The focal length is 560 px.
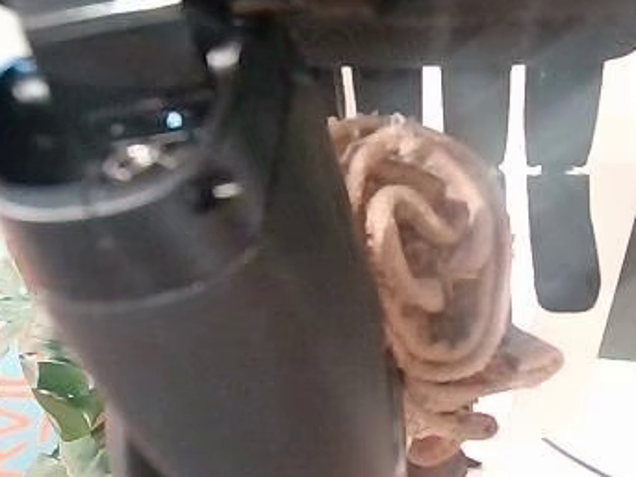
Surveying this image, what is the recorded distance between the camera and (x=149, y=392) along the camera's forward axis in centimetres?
7.7

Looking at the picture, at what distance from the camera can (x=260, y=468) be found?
88 millimetres

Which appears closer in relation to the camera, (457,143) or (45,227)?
(45,227)

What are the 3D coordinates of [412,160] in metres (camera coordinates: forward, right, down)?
(0.091, 0.015, -0.013)

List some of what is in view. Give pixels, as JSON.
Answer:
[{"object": "cloth", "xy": [432, 262]}]

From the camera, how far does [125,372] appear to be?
0.074 metres

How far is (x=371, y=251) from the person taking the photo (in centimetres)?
9.0

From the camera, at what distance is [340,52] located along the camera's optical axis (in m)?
0.068

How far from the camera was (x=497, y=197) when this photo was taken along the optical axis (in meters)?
0.090

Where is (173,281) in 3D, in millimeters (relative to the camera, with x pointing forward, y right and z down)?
(65, -15, 4)

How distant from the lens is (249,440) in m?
0.084

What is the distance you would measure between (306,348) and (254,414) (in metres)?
0.012

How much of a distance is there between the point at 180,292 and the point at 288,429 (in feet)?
0.098

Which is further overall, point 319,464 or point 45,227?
point 319,464

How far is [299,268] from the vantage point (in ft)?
0.230
